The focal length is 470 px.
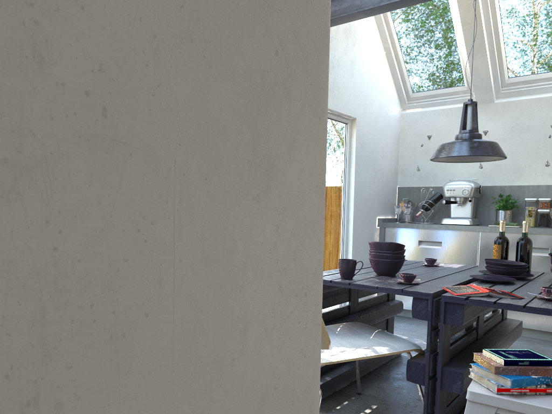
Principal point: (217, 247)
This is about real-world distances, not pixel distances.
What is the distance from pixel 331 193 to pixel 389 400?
229 centimetres

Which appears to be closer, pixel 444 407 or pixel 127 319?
pixel 127 319

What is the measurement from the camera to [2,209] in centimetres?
44

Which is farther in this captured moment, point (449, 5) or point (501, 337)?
point (449, 5)

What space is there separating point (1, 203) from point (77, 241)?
9 cm

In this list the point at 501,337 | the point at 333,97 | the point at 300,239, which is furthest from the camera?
the point at 333,97

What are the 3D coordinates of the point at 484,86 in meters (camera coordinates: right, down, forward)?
(2.82, -1.69, 4.95)

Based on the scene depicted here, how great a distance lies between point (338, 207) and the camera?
4.82m

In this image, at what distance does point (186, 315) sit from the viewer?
0.63 meters

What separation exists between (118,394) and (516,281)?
2879 mm

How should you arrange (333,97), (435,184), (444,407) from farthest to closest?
(435,184) > (333,97) > (444,407)

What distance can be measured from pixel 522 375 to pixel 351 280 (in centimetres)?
99

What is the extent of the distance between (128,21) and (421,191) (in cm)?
531

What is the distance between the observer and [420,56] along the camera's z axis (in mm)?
5207

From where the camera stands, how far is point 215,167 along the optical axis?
652 mm

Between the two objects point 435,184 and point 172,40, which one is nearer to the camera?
point 172,40

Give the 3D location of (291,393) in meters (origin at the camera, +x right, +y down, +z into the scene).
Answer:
(0.13, 0.26, 0.84)

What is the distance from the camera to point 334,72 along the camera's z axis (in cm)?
445

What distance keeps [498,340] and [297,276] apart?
2.53 m

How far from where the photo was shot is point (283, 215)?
78 cm

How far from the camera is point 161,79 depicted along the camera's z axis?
57cm

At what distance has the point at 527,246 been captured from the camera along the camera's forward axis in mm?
3049

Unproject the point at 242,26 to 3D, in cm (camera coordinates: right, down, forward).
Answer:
(4, -32, 67)
